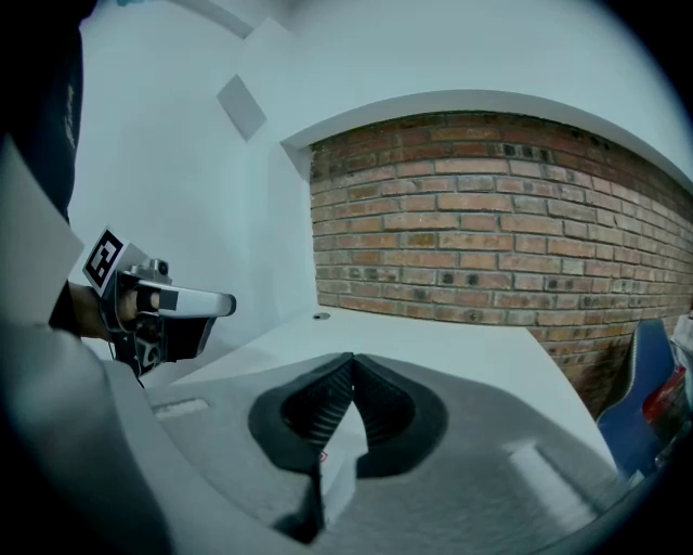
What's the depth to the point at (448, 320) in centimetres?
roughly 49.6 centimetres

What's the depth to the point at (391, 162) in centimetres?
roughly 48.6 centimetres

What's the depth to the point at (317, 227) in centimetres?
roughly 65.7 centimetres

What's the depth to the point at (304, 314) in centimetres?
roughly 62.4 centimetres

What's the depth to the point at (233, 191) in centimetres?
roughly 48.5 centimetres

